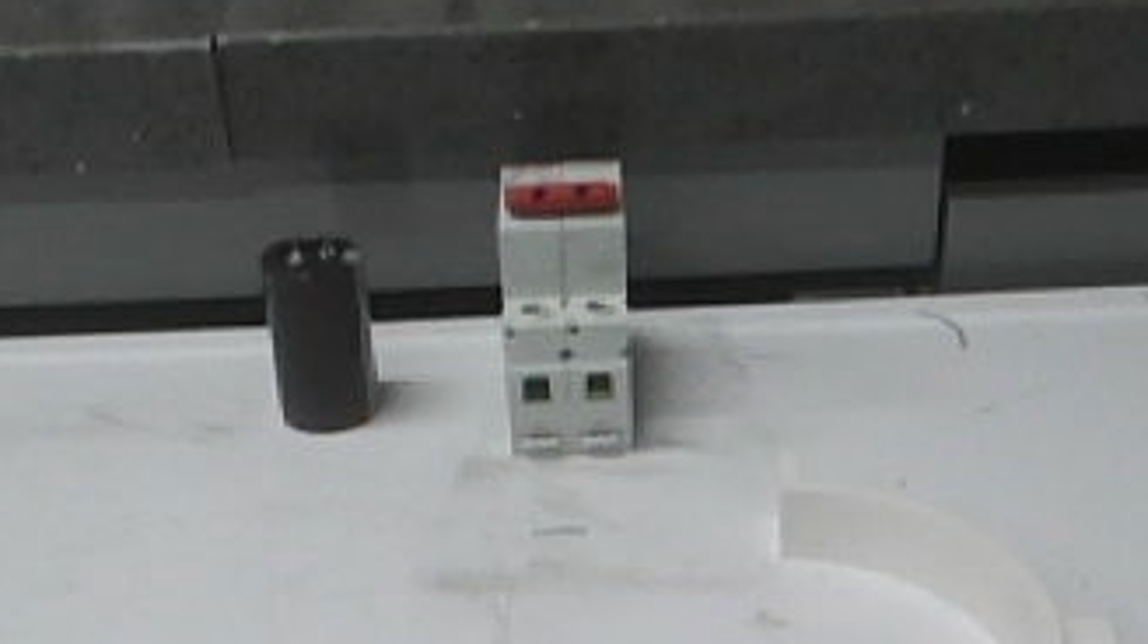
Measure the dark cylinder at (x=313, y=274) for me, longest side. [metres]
Roughly 0.055 m.

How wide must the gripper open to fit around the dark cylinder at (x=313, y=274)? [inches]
Roughly 1.1 in.

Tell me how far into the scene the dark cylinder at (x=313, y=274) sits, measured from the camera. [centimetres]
Roughly 48.5 cm.

